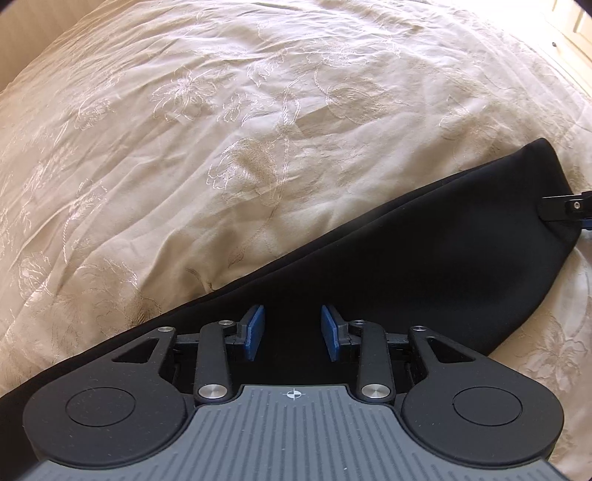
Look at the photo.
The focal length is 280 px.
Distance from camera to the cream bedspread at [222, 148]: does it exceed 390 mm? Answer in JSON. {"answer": false}
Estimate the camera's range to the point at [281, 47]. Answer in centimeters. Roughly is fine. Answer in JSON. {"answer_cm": 23}
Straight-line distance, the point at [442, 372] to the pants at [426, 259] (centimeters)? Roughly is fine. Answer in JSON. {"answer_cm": 9}
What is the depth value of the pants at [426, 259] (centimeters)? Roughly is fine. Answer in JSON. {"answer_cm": 14}
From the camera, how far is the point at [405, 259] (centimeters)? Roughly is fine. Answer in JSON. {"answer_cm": 14}
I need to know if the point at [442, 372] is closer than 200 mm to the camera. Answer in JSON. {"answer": true}
